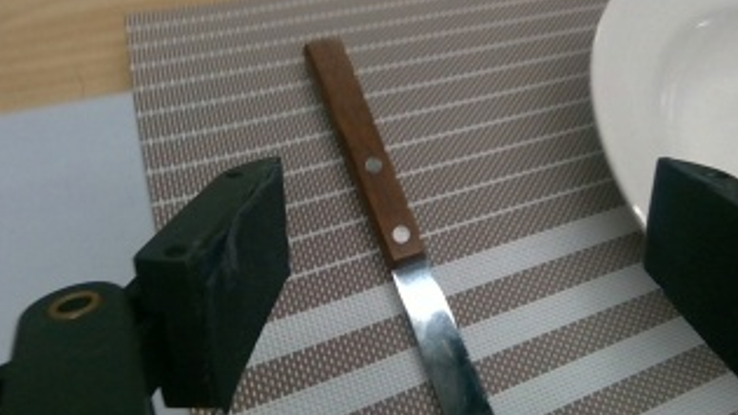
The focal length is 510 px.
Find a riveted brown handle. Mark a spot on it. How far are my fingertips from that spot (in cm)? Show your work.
Where the fingertips would meet: at (460, 189), depth ≈ 11.2 cm
Riveted brown handle: at (369, 160), depth ≈ 18.4 cm
Ahead = object depth − fingertip depth = 18.4 − 11.2 = 7.2 cm
Right of the fingertips ≈ -2.6 cm
Down from the fingertips ≈ -0.9 cm
Distance = √(ahead² + right² + down²) = √(7.2² + (-2.6)² + (-0.9)²) = 7.7 cm
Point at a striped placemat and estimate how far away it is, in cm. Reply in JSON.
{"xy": [467, 36], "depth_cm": 23.6}
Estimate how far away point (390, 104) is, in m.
0.21
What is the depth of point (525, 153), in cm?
20.7
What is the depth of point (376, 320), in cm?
16.6
